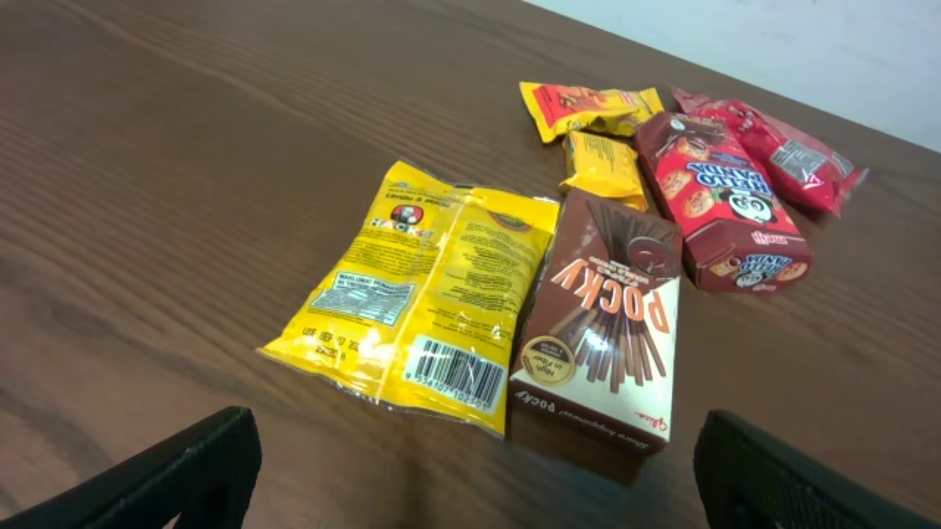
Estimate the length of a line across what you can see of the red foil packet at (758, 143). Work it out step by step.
Physical span ≈ 15.9 cm
Opposite edges: (672, 91), (846, 197)
Span in pixels = √((846 - 672)² + (197 - 91)²) = 204 px
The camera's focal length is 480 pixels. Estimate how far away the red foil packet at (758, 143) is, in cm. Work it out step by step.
Depth = focal length · physical span / span in pixels = 480 · 15.9 / 204 = 37.4 cm
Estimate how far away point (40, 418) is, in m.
0.195
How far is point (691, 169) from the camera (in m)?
0.318
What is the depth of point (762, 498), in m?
0.074
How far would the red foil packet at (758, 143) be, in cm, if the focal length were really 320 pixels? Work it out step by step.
Depth = focal length · physical span / span in pixels = 320 · 15.9 / 204 = 24.9 cm
